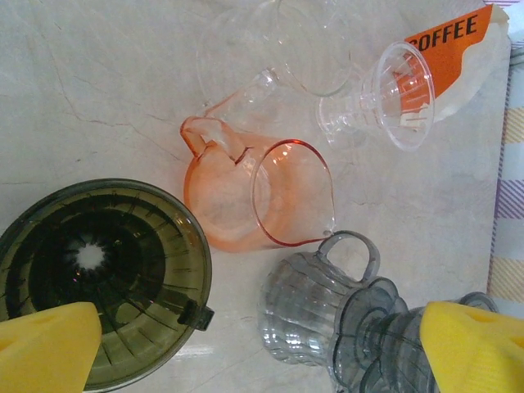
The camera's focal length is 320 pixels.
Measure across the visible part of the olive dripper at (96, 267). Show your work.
Physical span: about 10.4 cm
Edges: (41, 200), (170, 356)
Apparent span = sqrt((170 - 41)^2 + (356 - 200)^2) = 202 px
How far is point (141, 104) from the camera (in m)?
0.245
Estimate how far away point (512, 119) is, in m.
0.748
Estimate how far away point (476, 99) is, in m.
0.614
